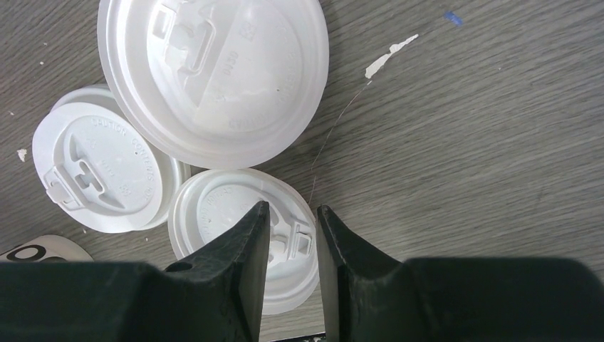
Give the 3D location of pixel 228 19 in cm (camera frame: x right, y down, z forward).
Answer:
(-2.8, -6.2, 12.2)

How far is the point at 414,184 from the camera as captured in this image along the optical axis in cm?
15.6

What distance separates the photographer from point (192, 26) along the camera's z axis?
0.408 feet

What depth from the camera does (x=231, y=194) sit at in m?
0.163

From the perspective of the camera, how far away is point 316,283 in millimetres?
175

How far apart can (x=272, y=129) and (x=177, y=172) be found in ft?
0.228

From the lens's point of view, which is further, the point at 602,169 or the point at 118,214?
the point at 118,214

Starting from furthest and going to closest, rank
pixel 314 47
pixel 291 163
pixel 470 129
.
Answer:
pixel 291 163
pixel 470 129
pixel 314 47

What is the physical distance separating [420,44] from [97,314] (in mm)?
143

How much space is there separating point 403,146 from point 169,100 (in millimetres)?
112

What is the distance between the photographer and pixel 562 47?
0.401 ft

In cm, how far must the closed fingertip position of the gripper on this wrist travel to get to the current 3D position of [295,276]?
4.7

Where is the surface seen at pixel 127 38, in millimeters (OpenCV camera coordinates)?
(-71, -57, 126)

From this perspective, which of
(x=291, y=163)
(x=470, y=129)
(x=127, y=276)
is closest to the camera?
(x=127, y=276)

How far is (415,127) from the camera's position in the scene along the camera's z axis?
0.145m

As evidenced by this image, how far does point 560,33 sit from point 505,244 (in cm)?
10.0

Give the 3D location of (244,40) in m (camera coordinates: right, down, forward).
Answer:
(-0.022, -0.054, 0.124)

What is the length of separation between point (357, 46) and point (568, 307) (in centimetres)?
12.7

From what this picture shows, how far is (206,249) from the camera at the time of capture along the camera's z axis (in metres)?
0.091

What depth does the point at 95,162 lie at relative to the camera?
17.1 cm

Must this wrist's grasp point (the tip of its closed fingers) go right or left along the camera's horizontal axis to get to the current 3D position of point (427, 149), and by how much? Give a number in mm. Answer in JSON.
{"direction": "right", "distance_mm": 65}

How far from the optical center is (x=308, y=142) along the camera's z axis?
159 mm

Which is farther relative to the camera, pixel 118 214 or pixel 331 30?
pixel 118 214

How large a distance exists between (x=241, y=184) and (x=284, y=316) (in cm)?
10.8

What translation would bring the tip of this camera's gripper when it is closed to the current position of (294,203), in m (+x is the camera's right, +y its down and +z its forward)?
(0.001, -0.004, 0.007)

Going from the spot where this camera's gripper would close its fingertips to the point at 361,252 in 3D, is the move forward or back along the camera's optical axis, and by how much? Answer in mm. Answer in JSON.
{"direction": "back", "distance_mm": 61}

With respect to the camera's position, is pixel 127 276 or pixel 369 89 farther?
pixel 369 89
